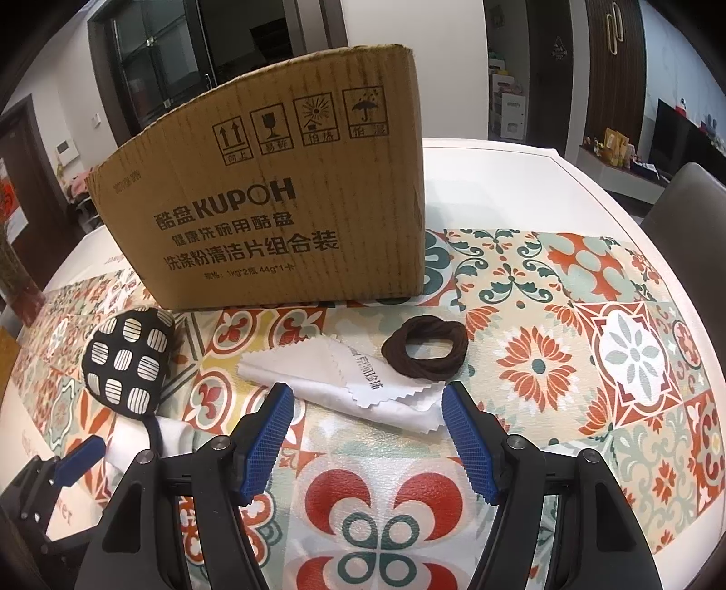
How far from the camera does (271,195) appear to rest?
127mm

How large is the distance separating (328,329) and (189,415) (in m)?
0.11

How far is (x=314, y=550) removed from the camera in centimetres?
9.7

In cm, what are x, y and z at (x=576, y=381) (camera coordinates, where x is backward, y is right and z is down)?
(-13.2, 12.7, 4.2)

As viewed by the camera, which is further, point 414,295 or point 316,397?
point 414,295

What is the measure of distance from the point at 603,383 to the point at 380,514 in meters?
0.15

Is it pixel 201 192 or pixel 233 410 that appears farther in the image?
pixel 233 410

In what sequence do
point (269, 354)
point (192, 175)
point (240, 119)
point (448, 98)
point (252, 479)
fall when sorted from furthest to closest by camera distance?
1. point (448, 98)
2. point (269, 354)
3. point (192, 175)
4. point (240, 119)
5. point (252, 479)

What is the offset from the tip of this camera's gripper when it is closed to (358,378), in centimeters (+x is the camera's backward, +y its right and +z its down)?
(-1.6, -0.6, -0.2)

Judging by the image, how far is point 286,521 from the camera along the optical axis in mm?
108

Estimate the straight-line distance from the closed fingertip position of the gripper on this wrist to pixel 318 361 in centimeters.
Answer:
4.3

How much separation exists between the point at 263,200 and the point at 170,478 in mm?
130

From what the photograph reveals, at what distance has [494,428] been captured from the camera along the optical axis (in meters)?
0.08

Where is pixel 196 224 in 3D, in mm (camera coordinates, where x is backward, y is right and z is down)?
(-140, -103, -53)

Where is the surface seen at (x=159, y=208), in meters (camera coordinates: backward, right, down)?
(-0.130, -0.129, -0.065)

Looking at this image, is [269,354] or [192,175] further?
[269,354]

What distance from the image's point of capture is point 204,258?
16.2cm

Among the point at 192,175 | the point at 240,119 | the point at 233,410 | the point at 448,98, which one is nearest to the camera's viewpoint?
the point at 240,119

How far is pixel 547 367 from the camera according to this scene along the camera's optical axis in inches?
5.61

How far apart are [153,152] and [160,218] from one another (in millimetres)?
47

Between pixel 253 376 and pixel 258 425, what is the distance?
0.08 meters

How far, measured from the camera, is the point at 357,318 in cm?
18.6

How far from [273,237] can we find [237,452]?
4.57 inches

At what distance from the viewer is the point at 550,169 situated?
0.33 m

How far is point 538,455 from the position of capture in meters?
0.06

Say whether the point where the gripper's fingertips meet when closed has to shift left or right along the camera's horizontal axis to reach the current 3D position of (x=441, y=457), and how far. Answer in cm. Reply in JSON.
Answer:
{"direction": "right", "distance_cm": 3.6}

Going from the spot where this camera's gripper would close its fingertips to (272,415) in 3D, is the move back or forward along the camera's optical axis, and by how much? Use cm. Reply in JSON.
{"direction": "back", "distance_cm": 3.6}
